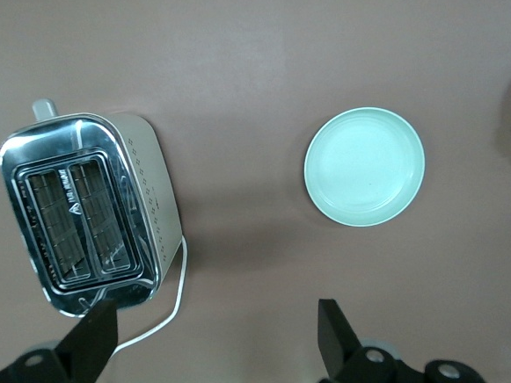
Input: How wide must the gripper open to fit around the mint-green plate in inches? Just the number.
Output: 7.8
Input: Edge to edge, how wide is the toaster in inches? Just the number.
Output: 8.3
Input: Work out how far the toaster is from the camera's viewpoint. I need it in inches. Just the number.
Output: 16.6
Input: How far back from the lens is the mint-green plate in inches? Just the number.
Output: 22.5
